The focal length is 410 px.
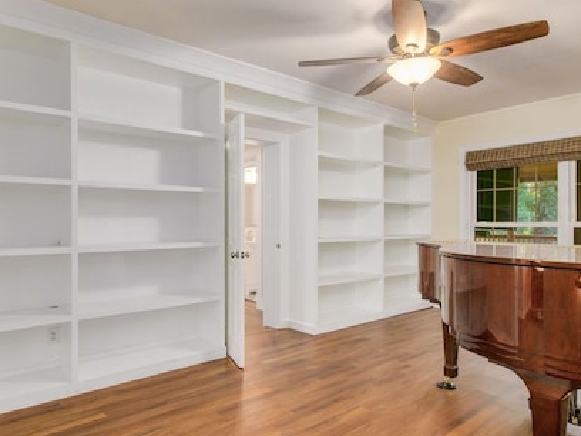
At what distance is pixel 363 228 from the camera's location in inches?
199

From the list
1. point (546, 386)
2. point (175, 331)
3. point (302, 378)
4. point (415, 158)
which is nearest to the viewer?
point (546, 386)

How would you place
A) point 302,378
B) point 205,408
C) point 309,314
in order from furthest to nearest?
point 309,314, point 302,378, point 205,408

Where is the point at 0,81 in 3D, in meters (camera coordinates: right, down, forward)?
(-1.93, -0.89, 2.90)

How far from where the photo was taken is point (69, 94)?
2848mm

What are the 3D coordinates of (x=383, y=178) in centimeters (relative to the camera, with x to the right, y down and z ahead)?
(119, -48, 520)

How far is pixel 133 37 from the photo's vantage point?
3.05 m

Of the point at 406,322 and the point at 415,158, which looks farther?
the point at 415,158

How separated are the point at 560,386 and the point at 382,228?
11.8ft

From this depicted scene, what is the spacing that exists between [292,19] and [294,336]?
9.26 ft

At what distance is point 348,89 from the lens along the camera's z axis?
14.2ft

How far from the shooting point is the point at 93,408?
2.50 m

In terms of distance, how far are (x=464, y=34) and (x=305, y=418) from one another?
2.89 m

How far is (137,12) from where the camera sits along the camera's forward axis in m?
2.82

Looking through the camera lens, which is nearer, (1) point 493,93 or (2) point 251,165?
(1) point 493,93

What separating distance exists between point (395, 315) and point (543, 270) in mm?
3767

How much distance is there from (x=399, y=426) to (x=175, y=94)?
3.11 m

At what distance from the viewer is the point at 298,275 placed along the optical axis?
14.4 ft

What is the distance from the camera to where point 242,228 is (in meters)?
3.20

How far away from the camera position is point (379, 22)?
2875 millimetres

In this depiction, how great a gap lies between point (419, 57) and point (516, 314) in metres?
1.78

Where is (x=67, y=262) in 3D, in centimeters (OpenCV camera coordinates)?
(-151, 31, 283)

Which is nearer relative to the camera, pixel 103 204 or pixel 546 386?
pixel 546 386
